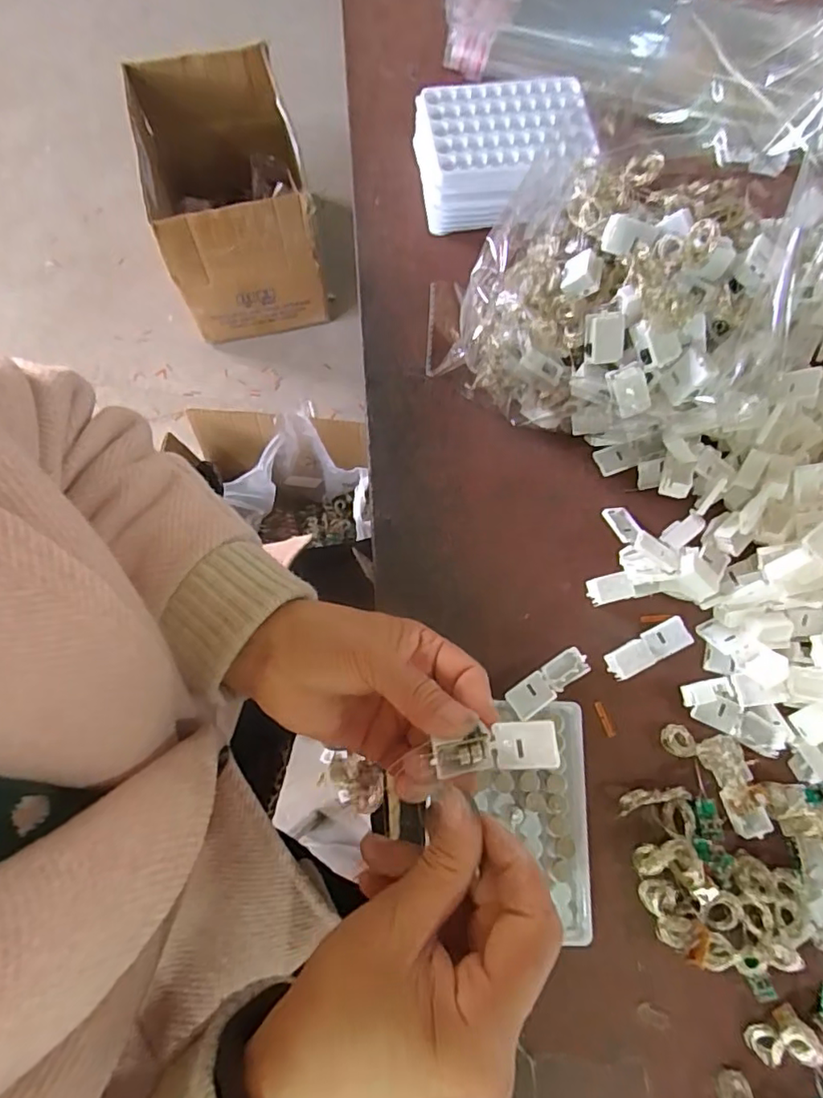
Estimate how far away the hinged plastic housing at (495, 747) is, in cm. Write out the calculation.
Edge pixels: (429, 754), (558, 743)
Actual size ~ 5.6 cm
Size in the image = sqrt((558 - 429)**2 + (754 - 743)**2) = 129 px
Focal length ~ 560 px
Distance = focal length * actual size / size in the image = 560 * 5.6 / 129 = 24.3 cm
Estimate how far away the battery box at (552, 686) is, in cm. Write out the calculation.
Edge pixels: (512, 712), (585, 655)
Actual size ~ 5.8 cm
Size in the image = sqrt((585 - 512)**2 + (712 - 655)**2) = 93 px
Distance = focal length * actual size / size in the image = 560 * 5.8 / 93 = 34.9 cm
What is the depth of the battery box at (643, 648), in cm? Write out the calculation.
Edge pixels: (608, 671), (687, 628)
Actual size ~ 5.7 cm
Size in the image = sqrt((687 - 608)**2 + (671 - 628)**2) = 90 px
Distance = focal length * actual size / size in the image = 560 * 5.7 / 90 = 35.5 cm
